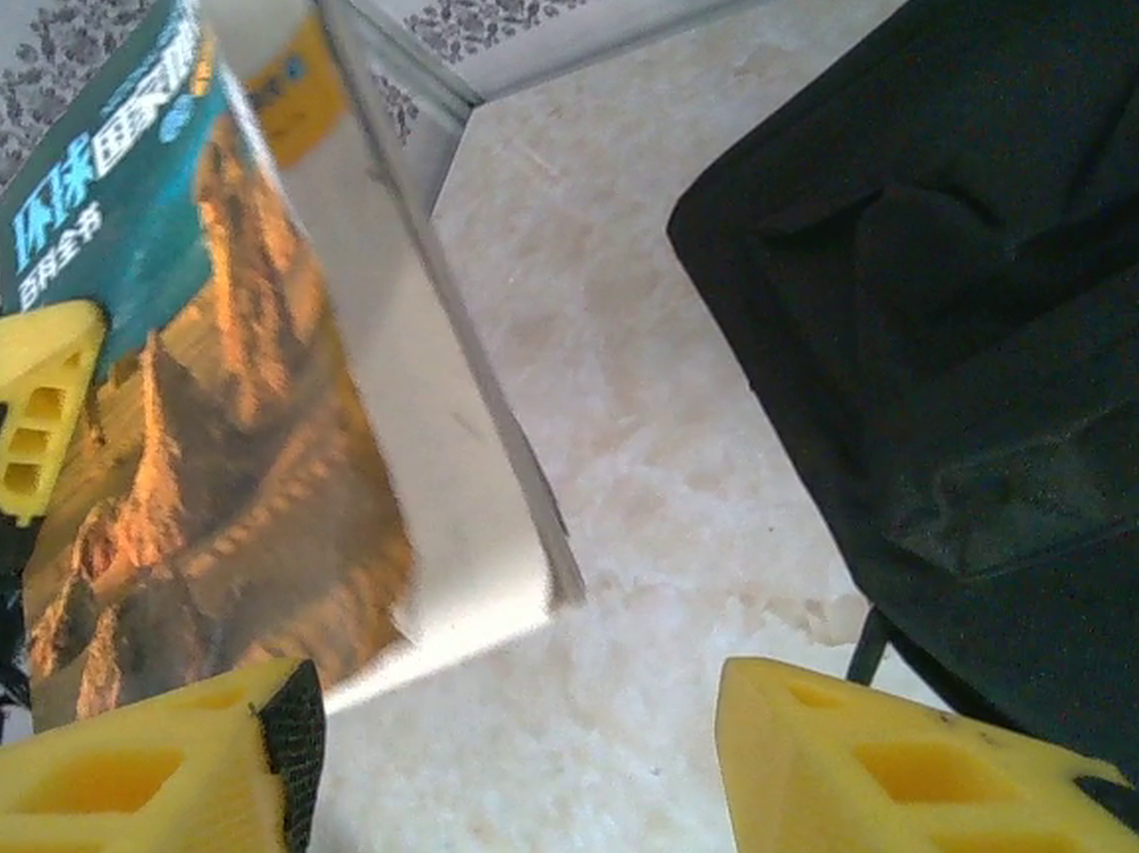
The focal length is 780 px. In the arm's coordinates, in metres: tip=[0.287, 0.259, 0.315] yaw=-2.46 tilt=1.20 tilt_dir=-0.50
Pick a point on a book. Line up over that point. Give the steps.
Book: at (218, 376)
Spot straight below the gripper: (1100, 839)
Gap right in the picture: about -0.091 m
Gap up in the picture: about 0.088 m
Picture right, in the arm's axes = (cos(yaw), sin(yaw)) = (cos(-2.46), sin(-2.46)) = (-0.777, -0.630)
Picture up, in the arm's axes = (-sin(yaw), cos(yaw)) = (0.630, -0.777)
Move = gap right * picture right + gap up * picture up = -0.091 * (-0.777, -0.630) + 0.088 * (0.630, -0.777) = (0.126, -0.011) m
Target = tip + move = (0.287, 0.259) + (0.126, -0.011) = (0.413, 0.248) m
Length of the move = sqrt(0.126^2 + (-0.011)^2) = 0.126 m
Lined up to begin with (within 0.02 m)? 0.126 >= 0.02, so no
